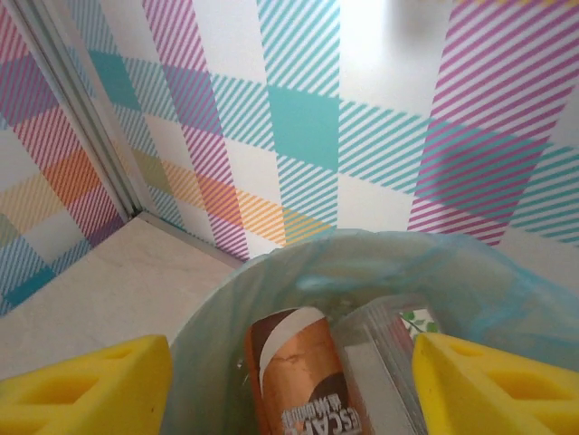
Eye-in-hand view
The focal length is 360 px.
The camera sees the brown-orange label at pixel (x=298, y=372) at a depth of 0.199 m.
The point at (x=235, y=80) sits 0.405 m from the camera.
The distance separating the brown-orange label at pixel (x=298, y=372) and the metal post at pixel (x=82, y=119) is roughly 0.648 m.
